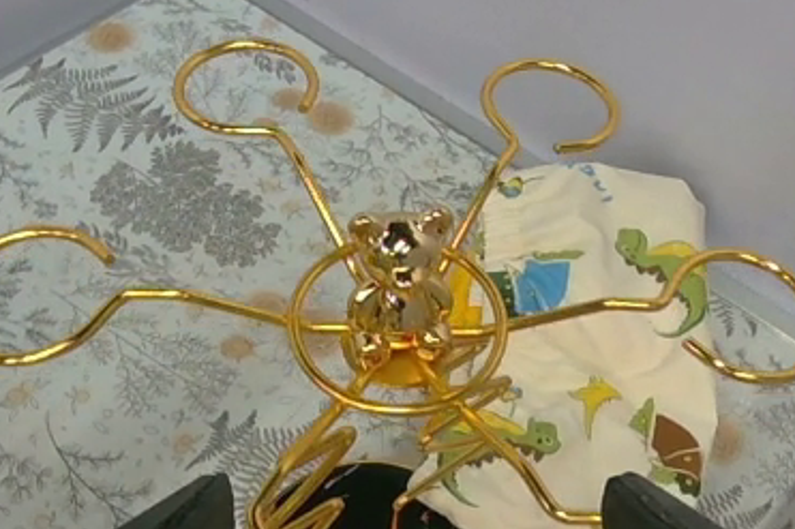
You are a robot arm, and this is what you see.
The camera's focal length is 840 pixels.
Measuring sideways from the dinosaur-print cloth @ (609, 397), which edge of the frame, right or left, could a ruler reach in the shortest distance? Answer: right
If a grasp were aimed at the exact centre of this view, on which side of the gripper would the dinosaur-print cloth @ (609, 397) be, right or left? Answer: right
